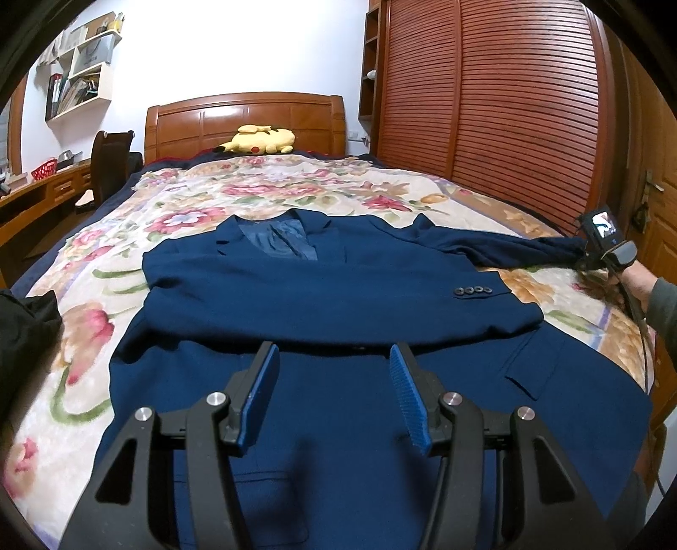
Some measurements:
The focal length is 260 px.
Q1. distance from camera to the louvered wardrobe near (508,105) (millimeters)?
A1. roughly 643 millimeters

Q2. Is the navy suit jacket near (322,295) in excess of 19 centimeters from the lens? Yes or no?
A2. yes

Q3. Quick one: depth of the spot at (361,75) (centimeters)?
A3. roughly 160.0 centimeters

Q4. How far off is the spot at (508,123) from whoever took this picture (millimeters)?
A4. roughly 676 millimeters

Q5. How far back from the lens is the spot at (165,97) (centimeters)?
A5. roughly 116.4 centimeters

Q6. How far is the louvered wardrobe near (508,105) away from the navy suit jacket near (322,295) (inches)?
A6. roughly 39.7 inches

